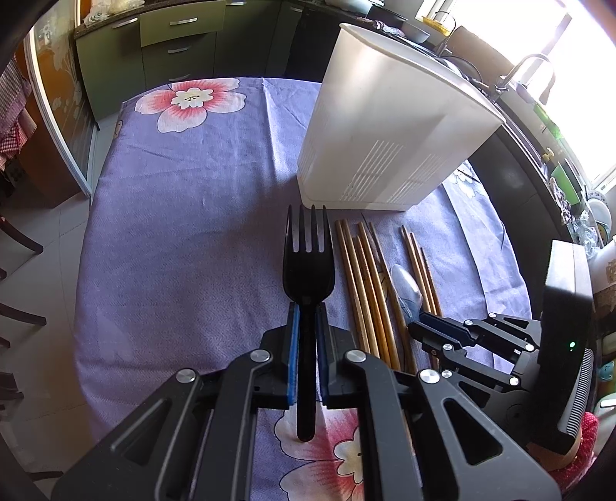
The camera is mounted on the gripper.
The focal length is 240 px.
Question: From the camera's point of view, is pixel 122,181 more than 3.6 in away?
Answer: Yep

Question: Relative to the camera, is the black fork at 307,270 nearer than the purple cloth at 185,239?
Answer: Yep

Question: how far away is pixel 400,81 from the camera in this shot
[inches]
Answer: 3.8 in

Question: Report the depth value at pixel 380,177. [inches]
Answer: 7.2 in

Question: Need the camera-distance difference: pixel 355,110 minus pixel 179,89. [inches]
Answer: -5.6 in

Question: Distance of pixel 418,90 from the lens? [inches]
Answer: 4.0 in

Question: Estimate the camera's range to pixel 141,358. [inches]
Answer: 5.2 in

